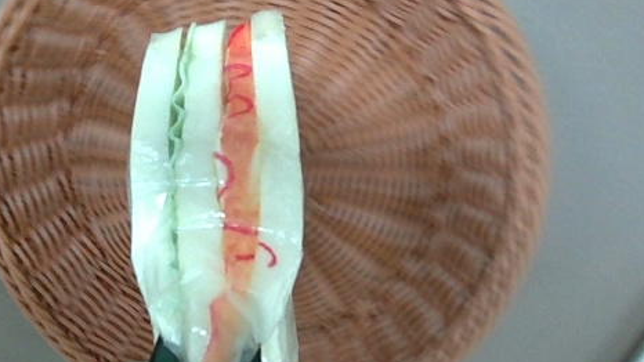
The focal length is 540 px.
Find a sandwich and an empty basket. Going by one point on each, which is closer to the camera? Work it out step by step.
Sandwich: at (219, 214), depth ≈ 14.0 cm
Empty basket: at (418, 176), depth ≈ 30.0 cm
Depths: 14.0 < 30.0
Closer to the camera: sandwich
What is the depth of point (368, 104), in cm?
29.4
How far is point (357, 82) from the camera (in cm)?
29.2
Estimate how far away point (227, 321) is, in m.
0.126
